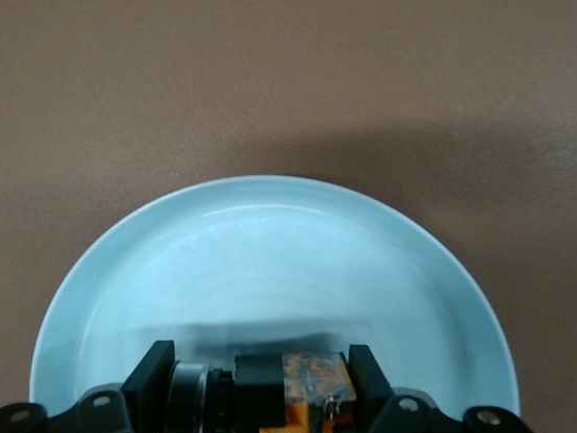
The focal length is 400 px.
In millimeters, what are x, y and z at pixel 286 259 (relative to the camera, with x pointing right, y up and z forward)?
(-1, -17, 154)

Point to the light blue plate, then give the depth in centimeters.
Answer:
(263, 249), 15.4 centimeters

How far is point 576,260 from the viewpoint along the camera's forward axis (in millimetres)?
157

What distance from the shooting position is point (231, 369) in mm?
163

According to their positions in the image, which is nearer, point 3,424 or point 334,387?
point 3,424

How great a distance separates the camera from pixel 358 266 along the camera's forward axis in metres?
0.15

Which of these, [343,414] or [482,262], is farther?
[482,262]

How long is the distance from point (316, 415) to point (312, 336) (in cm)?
3.7

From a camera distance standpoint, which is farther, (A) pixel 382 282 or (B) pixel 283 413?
(A) pixel 382 282

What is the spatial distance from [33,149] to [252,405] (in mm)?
132

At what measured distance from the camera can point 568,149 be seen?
0.501ft

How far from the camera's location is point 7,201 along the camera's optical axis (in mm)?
165

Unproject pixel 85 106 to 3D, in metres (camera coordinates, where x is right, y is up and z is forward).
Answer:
(-0.081, 0.044, 0.159)

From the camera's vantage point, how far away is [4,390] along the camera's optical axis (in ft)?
0.57

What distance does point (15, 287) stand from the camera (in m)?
0.17

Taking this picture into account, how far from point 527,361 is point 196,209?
0.478ft

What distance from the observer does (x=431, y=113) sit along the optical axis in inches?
6.05

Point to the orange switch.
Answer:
(300, 399)

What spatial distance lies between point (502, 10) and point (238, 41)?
99mm
